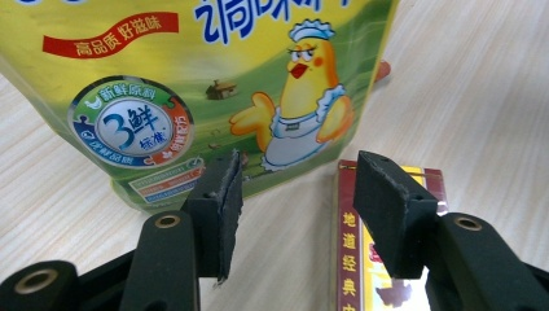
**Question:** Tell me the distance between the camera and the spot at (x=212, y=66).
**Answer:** 9.9 centimetres

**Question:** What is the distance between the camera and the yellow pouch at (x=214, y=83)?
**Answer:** 10.4 centimetres

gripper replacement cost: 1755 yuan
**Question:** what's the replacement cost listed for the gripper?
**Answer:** the gripper's replacement cost is 1755 yuan.

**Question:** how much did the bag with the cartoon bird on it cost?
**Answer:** can't tell from the photo

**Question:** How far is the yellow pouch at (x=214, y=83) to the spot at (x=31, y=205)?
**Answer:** 15.7 centimetres

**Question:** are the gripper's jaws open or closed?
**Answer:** open

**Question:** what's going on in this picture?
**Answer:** a black two-finger gripper is reaching over a light wood-look surface with a yellow and green pouch showing a cartoon chicken and a small red and yellow box.

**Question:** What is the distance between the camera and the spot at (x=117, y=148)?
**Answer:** 11.0 centimetres

